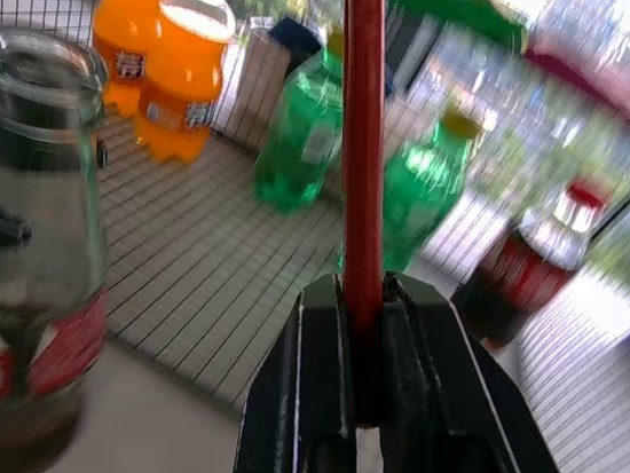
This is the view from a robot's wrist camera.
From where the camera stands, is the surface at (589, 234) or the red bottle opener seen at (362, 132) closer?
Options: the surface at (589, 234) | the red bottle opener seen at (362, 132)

the red bottle opener seen at (362, 132)

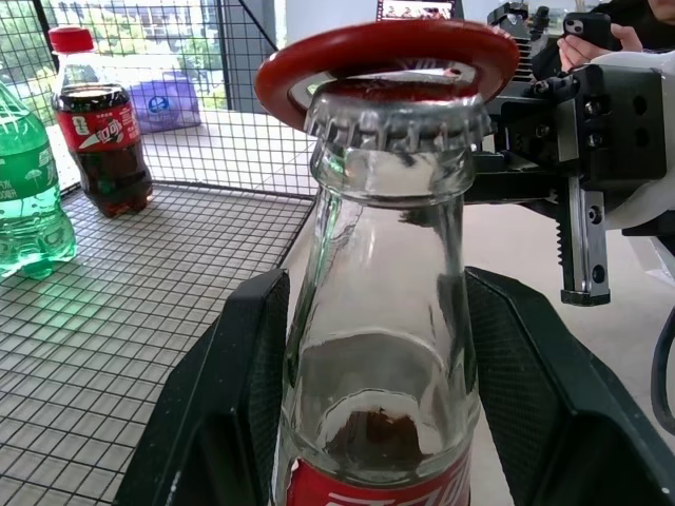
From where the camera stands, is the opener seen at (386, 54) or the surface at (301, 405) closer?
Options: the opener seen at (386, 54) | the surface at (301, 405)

the opener seen at (386, 54)

